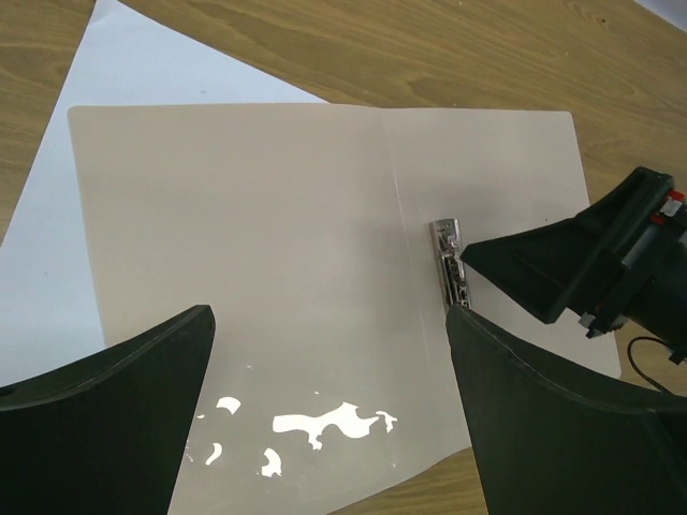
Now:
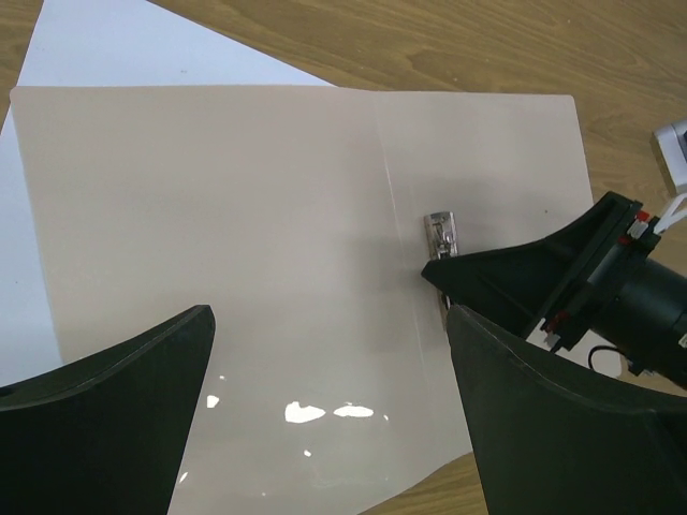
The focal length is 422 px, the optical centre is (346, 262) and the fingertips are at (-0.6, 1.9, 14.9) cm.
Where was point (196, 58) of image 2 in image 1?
[215, 80]
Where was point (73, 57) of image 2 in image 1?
[107, 78]
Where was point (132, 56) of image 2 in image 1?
[159, 78]
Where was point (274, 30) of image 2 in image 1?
[286, 57]
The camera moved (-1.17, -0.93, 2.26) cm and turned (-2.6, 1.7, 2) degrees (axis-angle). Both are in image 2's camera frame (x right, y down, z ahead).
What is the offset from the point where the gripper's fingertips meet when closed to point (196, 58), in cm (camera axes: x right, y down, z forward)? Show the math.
Match in image 1: (215, 80)
Lens distortion: small
Corrected for the turn = (215, 80) rotated by (2.6, -1.7, -2) degrees = (191, 60)
Parallax in x = 191 - 196 = -5 px, too small to triangulate
Depth by eye ≈ 27.2 cm
Right of the camera ≈ -9.7 cm
Down from the camera ≈ -13.3 cm
Offset = (right, down, depth) - fingertips = (-9.7, -13.3, 27.2) - (-0.6, 1.9, 14.9) = (-9.1, -15.2, 12.3) cm
Between the fingers? no
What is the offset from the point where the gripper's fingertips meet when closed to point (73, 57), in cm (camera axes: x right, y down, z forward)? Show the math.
Match in image 1: (107, 78)
Lens distortion: small
Corrected for the turn = (107, 78) rotated by (2.6, -1.7, -2) degrees = (78, 60)
Parallax in x = 78 - 73 = 5 px, too small to triangulate
Depth by eye ≈ 24.1 cm
Right of the camera ≈ -15.8 cm
Down from the camera ≈ -11.9 cm
Offset = (right, down, depth) - fingertips = (-15.8, -11.9, 24.1) - (-0.6, 1.9, 14.9) = (-15.2, -13.8, 9.2) cm
Between the fingers? no
